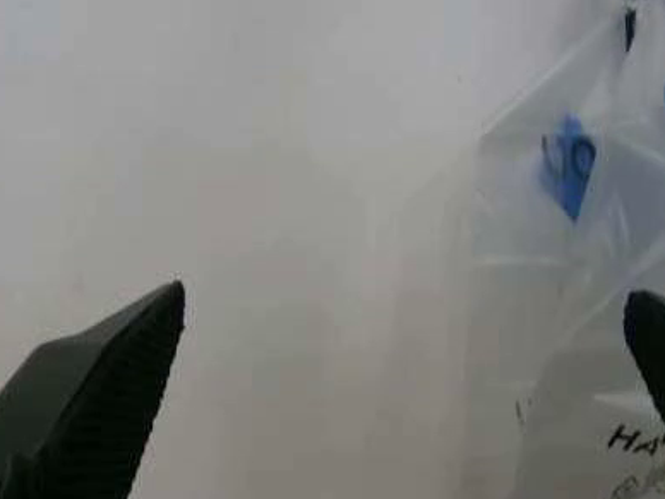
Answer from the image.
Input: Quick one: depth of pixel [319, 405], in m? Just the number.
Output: 0.506
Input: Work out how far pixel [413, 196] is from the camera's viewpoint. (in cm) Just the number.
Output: 48.5
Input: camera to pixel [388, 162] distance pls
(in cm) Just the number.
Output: 48.2
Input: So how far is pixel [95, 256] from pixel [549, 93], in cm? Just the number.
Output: 40.0
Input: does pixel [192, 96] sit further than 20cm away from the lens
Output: Yep.
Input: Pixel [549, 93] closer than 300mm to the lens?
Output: Nope.
